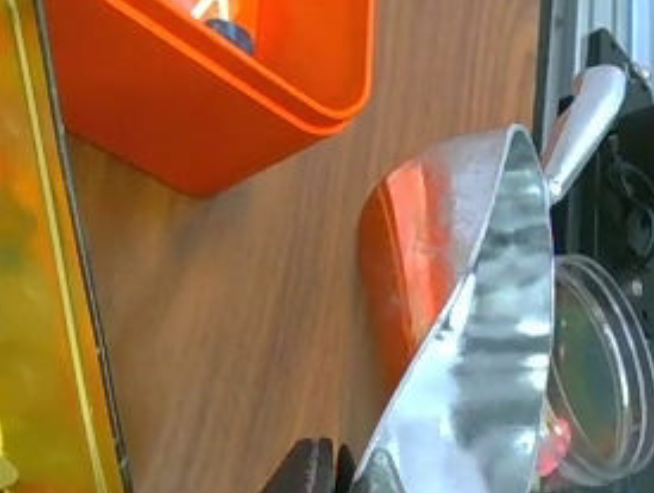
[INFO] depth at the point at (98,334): 18.8 cm.
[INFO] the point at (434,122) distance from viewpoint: 41.3 cm.
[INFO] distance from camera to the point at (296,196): 32.6 cm.
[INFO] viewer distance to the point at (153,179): 28.0 cm.
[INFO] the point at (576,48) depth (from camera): 56.1 cm.
